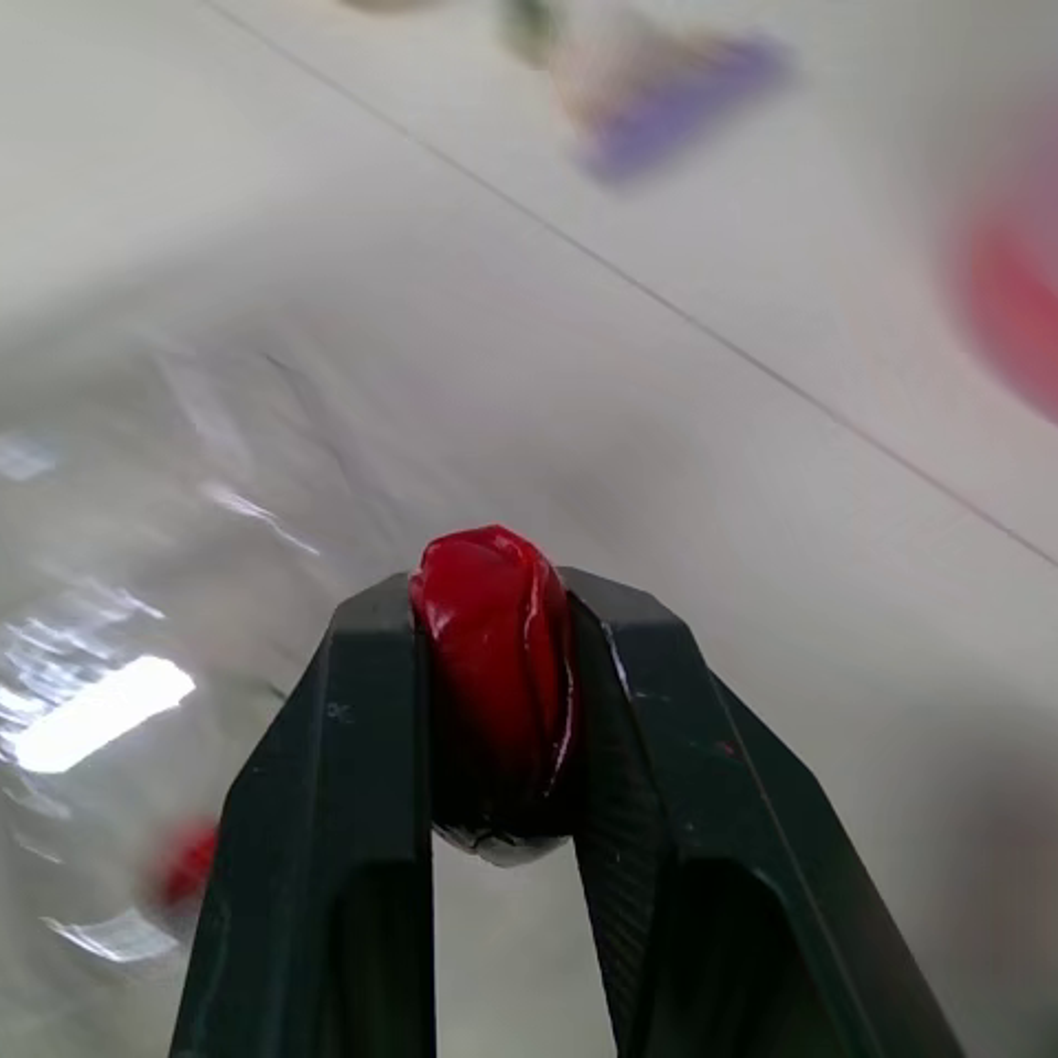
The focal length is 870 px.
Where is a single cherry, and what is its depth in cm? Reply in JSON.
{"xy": [490, 673], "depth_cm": 7.5}
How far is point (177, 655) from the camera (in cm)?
26.4
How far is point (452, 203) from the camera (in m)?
0.368
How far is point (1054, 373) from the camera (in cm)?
27.8
